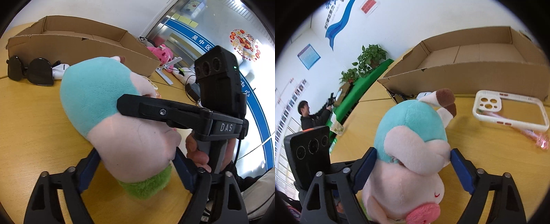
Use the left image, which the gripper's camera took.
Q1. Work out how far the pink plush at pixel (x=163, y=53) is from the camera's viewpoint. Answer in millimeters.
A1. approx. 540 mm

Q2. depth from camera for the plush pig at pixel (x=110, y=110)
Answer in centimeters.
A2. approx. 8.7 cm

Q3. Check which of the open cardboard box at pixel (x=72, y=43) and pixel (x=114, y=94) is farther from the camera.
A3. the open cardboard box at pixel (x=72, y=43)

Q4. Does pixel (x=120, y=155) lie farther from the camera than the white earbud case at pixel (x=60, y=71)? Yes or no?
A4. no

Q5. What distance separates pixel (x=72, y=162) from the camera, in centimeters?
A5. approx. 10.7 cm

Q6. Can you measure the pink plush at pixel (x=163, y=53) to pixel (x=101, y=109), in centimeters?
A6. approx. 63.0 cm

